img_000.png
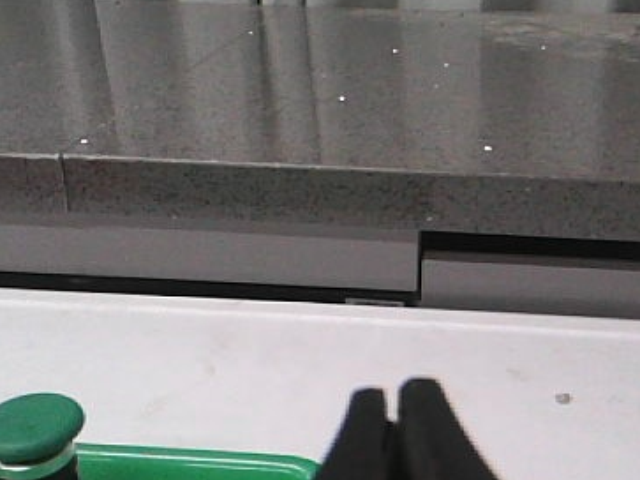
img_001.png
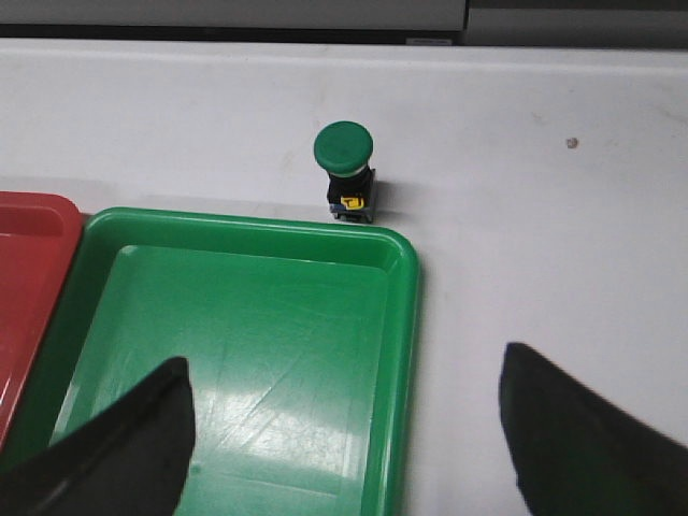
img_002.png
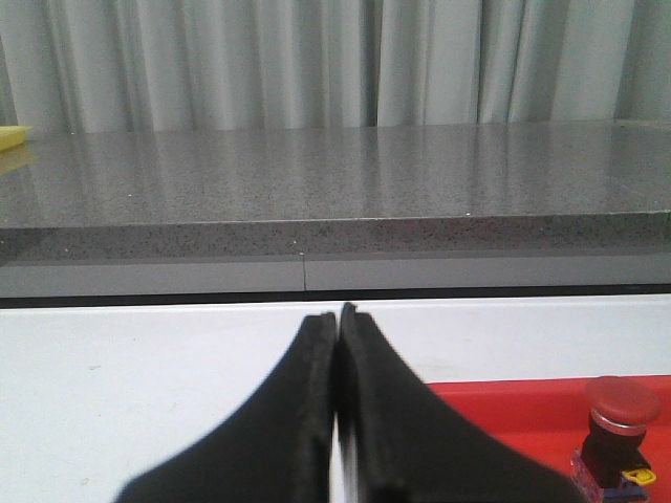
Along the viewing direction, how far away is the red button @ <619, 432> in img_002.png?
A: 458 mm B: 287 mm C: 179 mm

B: 287 mm

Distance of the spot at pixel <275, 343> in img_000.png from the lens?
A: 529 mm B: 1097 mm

A: 529 mm

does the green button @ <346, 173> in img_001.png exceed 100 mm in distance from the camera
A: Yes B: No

A: Yes

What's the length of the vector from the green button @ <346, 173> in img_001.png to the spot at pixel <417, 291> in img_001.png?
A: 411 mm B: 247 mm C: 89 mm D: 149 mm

C: 89 mm

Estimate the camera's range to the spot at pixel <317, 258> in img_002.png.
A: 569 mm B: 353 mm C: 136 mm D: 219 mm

A: 569 mm

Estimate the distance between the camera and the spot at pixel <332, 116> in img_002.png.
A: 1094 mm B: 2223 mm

A: 1094 mm

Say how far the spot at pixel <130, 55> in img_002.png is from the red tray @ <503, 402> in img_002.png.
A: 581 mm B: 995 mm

B: 995 mm

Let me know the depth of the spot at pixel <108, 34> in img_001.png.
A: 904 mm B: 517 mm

B: 517 mm

